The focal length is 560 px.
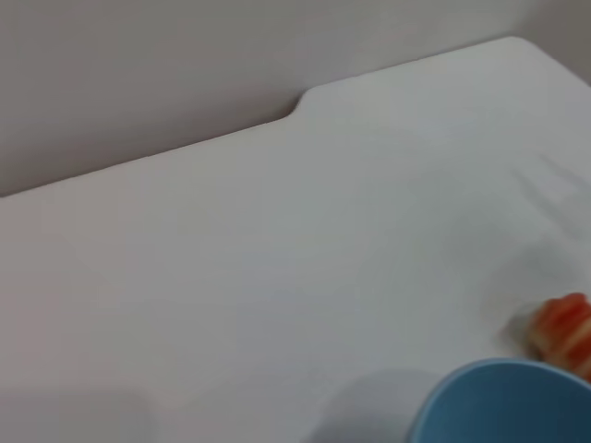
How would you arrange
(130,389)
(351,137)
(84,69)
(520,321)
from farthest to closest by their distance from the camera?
(351,137), (520,321), (84,69), (130,389)

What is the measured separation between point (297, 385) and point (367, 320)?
0.068m

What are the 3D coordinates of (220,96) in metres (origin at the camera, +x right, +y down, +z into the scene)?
(-0.052, -0.096, 0.421)

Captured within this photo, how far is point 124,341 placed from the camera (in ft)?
0.958

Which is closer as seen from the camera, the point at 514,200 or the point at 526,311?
the point at 526,311

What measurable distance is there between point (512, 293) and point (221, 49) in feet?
0.881

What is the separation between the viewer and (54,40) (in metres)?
0.299

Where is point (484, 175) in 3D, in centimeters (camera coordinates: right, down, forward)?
(17.0, -4.2, 49.5)

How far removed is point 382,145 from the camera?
0.477 m

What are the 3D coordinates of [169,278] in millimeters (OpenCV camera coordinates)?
(-69, 31, 325)

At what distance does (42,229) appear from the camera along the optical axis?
32.1cm

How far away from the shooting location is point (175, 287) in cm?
32.3

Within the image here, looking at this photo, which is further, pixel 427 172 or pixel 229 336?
pixel 427 172

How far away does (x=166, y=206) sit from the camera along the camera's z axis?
360mm

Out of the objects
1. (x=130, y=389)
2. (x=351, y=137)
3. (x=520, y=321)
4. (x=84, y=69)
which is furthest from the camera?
(x=351, y=137)

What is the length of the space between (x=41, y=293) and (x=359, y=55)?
34.4cm

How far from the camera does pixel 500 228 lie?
1.486ft

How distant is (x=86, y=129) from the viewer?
0.359m

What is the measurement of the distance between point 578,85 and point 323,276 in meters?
0.490

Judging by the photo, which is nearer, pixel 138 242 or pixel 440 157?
pixel 138 242

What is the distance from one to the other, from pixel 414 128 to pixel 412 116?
1.8 centimetres

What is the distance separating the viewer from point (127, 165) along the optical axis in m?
0.373
